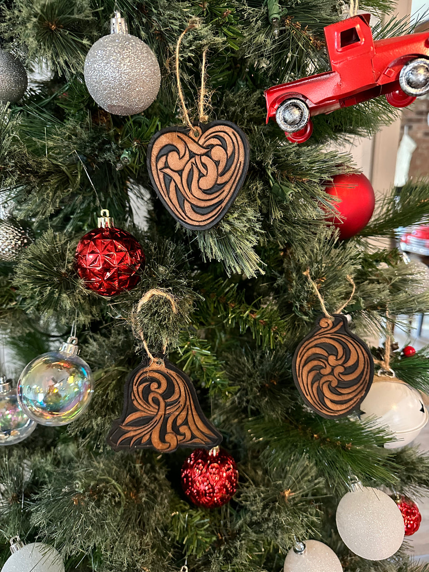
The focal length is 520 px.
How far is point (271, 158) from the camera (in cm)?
43.7
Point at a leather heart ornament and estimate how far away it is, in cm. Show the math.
Pixel: (198, 170)
Edge pixels: (178, 221), (219, 121)
Size in pixels = √((219 − 178)² + (221 − 121)²) = 108 px
Actual size ≈ 8.6 cm
Depth = focal length × actual size ÷ size in pixels = 520 × 8.6 ÷ 108 = 41.4 cm
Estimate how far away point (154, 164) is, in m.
0.416
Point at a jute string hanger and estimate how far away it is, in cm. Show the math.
Pixel: (202, 89)
Edge pixels: (189, 24), (196, 137)
Size in pixels = √((196 − 189)² + (137 − 24)²) = 113 px
Actual size ≈ 9.0 cm
Depth = focal length × actual size ÷ size in pixels = 520 × 9.0 ÷ 113 = 41.4 cm
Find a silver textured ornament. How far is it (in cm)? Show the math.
Pixel: (122, 71)
Edge pixels: (116, 13), (131, 113)
Size in pixels = √((131 − 116)² + (113 − 13)²) = 101 px
Actual size ≈ 7.5 cm
Depth = focal length × actual size ÷ size in pixels = 520 × 7.5 ÷ 101 = 38.6 cm
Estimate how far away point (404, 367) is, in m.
0.596
